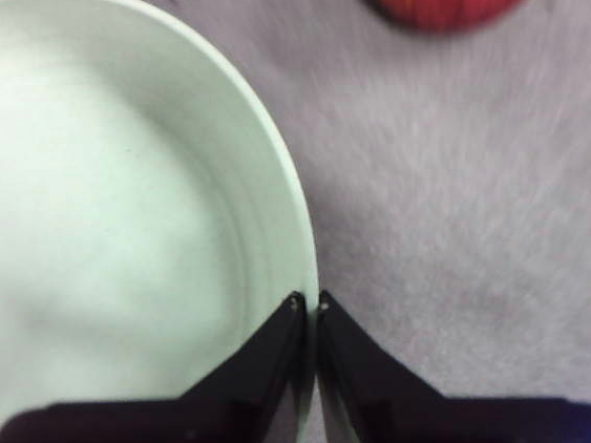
[INFO] closer to camera (pixel <209, 82> vs the green plate located at <103, 191>): Pixel <209, 82>
[INFO] shallower of pixel <547, 268> and pixel <271, 266>: Pixel <271, 266>
[INFO] lens-to-pixel <414, 217> distance: 188 millimeters
[INFO] the green plate located at <103, 191> distance from pixel <159, 107>: 38 millimeters
[INFO] estimated 3D distance, pixel <271, 266> to pixel <209, 82>: 59 millimeters
[INFO] closest between pixel <159, 107> and pixel <294, 381>: Pixel <294, 381>
